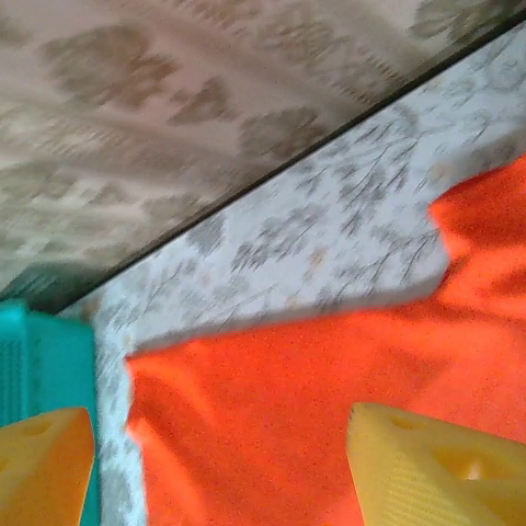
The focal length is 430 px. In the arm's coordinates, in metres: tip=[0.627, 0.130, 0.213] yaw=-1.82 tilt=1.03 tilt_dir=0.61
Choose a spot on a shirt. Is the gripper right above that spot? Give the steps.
Shirt: pixel (321, 406)
Spot straight below the gripper: (515, 366)
Offset right in the picture ≈ -0.122 m
Offset up in the picture ≈ -0.033 m
Picture right, in the arm's axes = (cos(yaw), sin(yaw)) = (cos(-1.82), sin(-1.82)) = (-0.247, -0.969)
Picture up, in the arm's axes = (-sin(yaw), cos(yaw)) = (0.969, -0.247)
Move = offset right · picture right + offset up · picture up = -0.122 · (-0.247, -0.969) + (-0.033) · (0.969, -0.247) = (-0.002, 0.126) m
Target = tip + move = (0.627, 0.130) + (-0.002, 0.126) = (0.625, 0.256) m
Length of the move = √((-0.002)² + 0.126²) = 0.126 m
Lined up (within 0.02 m)? 0.126 ≥ 0.02, so no
